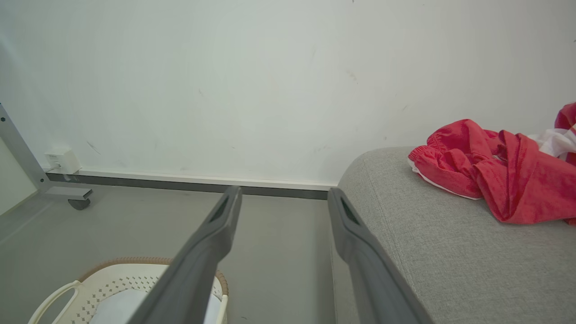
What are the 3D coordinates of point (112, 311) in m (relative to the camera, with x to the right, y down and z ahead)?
(-0.361, 0.273, 0.432)

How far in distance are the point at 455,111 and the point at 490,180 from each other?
0.466 meters

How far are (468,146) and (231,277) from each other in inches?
22.62

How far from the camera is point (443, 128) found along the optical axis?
357 mm

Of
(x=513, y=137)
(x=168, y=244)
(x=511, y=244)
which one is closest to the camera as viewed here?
(x=511, y=244)

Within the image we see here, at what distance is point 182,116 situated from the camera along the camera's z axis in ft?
2.252

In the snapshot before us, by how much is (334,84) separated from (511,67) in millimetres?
451

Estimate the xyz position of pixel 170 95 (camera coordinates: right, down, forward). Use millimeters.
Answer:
(-353, -258, 652)

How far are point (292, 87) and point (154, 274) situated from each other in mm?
566

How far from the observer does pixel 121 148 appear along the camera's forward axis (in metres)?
0.780

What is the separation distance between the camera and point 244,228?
70.5 cm

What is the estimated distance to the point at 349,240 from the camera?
0.079 m

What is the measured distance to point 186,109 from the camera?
0.672 metres

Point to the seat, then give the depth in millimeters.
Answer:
(441, 256), 221 millimeters

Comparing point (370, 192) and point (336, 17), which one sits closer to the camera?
point (370, 192)

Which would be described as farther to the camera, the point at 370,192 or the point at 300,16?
the point at 300,16

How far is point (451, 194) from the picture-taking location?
0.282 metres

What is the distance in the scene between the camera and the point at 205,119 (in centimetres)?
68.6
